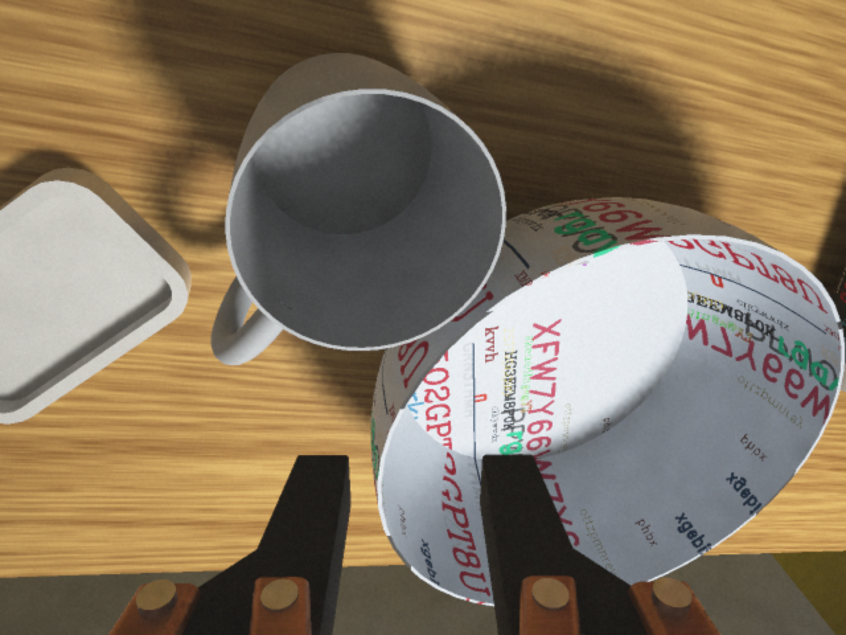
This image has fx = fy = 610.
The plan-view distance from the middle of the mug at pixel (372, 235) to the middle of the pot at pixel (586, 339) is 13.7 centimeters.
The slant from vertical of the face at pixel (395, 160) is 90°.
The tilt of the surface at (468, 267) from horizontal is 89°.
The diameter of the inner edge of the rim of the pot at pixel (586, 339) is 18.5 centimeters.
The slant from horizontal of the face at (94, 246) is 0°.
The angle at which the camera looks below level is 56°.
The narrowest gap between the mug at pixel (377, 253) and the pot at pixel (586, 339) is 0.5 centimeters.
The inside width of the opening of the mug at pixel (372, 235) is 7.4 centimeters.
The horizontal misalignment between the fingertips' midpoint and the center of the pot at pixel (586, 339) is 13.0 centimeters.
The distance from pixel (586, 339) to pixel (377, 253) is 12.1 centimeters.
